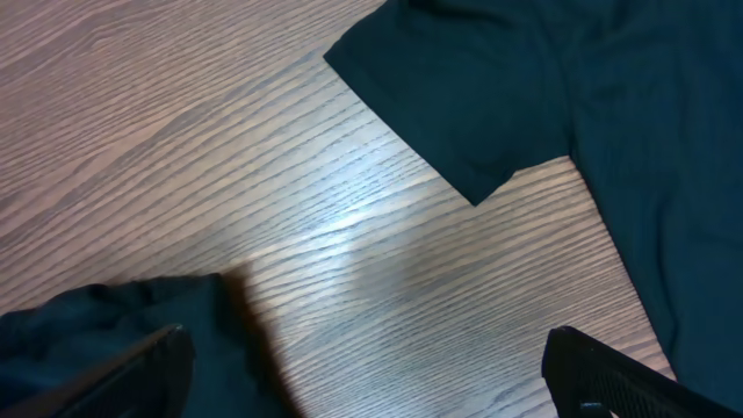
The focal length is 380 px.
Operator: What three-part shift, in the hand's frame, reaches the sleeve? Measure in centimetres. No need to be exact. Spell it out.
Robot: Five centimetres right, five centimetres up, twenty-two centimetres forward.
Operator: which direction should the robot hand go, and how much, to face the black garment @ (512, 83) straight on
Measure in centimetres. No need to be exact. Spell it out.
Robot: Ten centimetres right, four centimetres up.
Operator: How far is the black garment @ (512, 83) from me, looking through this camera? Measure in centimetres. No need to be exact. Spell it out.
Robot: Twenty-seven centimetres.
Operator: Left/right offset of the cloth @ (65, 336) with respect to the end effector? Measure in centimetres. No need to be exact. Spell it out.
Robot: Twenty-three centimetres left.
